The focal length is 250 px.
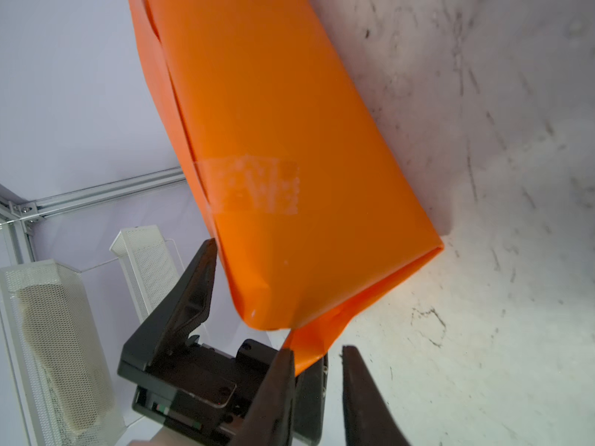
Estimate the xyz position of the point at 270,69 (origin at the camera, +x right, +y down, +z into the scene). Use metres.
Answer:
(-0.011, -0.059, 0.103)

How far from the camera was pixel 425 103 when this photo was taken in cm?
9.8

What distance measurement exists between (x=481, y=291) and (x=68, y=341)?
609 mm

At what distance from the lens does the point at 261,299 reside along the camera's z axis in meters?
0.089

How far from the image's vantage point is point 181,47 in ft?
0.347

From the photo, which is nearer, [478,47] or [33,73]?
[478,47]

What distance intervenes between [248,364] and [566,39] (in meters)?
0.232

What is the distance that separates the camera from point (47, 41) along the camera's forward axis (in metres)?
0.354

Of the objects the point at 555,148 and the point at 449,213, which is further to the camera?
the point at 449,213

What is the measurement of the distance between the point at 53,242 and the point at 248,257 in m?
0.744

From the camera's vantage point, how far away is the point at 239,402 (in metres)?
0.173

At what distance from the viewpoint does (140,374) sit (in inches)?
6.38

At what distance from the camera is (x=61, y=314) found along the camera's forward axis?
472 millimetres

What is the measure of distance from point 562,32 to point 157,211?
0.768 metres

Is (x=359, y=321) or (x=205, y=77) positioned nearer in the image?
(x=205, y=77)

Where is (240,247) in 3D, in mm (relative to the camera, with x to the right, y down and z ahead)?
(-20, 8, 92)

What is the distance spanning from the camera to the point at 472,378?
0.123 meters
